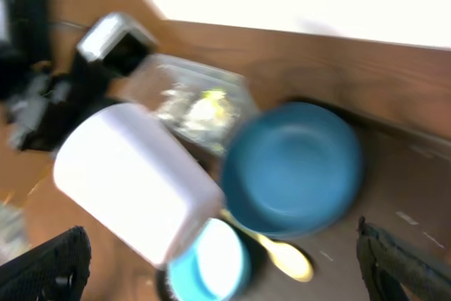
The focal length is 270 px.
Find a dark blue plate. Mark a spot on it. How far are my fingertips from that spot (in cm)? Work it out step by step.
Where the fingertips would meet: at (217, 248), depth ≈ 9.5 cm
Dark blue plate: at (291, 175), depth ≈ 41.2 cm
Ahead = object depth - fingertip depth = 41.2 - 9.5 = 31.7 cm
Right of the fingertips ≈ 11.3 cm
Down from the fingertips ≈ 0.5 cm
Distance = √(ahead² + right² + down²) = √(31.7² + 11.3² + 0.5²) = 33.7 cm
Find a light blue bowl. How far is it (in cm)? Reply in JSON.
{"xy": [208, 272], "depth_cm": 40.8}
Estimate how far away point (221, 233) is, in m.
0.40
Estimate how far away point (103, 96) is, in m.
0.23
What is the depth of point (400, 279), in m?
0.07
